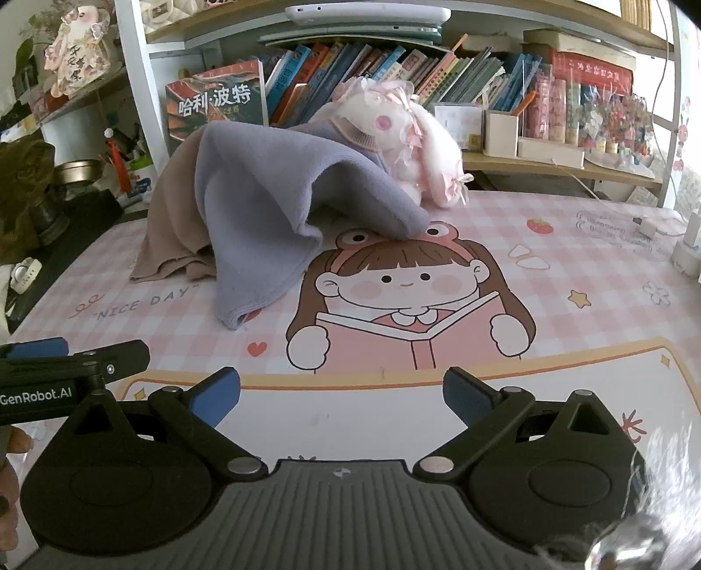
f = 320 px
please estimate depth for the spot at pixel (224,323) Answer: About 28.3 cm
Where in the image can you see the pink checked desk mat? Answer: (568,347)
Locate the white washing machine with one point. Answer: This photo doesn't show any white washing machine.
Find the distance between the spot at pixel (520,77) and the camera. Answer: About 38.6 cm
